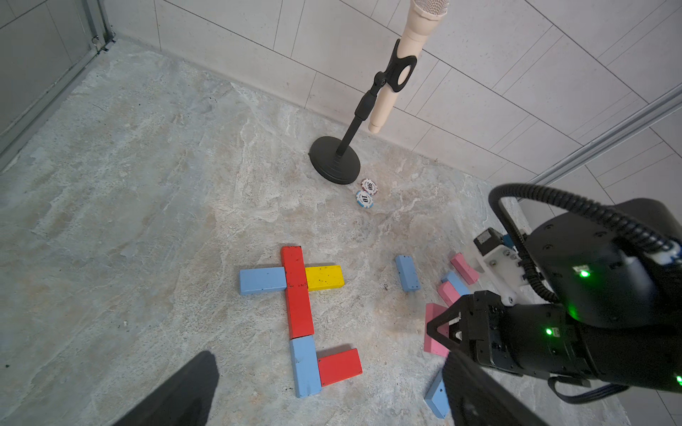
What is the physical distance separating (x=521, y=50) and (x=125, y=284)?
782mm

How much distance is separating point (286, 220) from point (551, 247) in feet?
1.06

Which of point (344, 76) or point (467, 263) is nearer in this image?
point (467, 263)

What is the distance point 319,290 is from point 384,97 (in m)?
0.33

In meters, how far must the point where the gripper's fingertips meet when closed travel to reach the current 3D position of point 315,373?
0.23

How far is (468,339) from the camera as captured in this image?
246 millimetres

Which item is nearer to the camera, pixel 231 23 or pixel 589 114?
pixel 231 23

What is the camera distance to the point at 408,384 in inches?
13.57

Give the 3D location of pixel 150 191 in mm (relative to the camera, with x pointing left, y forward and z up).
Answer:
(250, 330, 41)

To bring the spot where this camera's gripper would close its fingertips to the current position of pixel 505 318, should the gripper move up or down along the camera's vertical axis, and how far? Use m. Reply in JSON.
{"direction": "down", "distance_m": 0.040}

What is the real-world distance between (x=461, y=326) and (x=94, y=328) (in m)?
0.38

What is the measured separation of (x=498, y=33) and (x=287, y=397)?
0.69m

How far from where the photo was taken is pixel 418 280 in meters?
0.42

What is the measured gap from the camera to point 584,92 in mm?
568

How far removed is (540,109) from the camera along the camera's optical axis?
0.60 m

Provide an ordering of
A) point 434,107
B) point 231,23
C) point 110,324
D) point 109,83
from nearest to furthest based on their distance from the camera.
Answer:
point 110,324 < point 109,83 < point 231,23 < point 434,107

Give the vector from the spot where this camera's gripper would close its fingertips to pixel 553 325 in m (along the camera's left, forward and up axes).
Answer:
(-0.189, 0.106, -0.031)

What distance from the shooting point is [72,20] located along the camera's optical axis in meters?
0.39

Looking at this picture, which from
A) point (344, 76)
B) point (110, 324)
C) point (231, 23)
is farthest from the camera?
point (344, 76)

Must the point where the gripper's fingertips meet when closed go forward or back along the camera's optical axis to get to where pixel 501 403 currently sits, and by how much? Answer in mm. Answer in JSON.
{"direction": "back", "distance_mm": 31}

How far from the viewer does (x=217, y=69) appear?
520mm

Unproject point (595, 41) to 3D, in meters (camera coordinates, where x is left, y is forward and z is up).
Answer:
(-0.534, 0.482, 0.344)

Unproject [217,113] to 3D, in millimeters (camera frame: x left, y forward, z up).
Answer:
(214, 448, 192)

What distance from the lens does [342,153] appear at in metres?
0.49

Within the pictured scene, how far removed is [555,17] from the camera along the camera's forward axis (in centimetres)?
45.1

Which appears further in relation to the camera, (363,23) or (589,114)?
(589,114)

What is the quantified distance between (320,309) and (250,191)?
20.9 cm
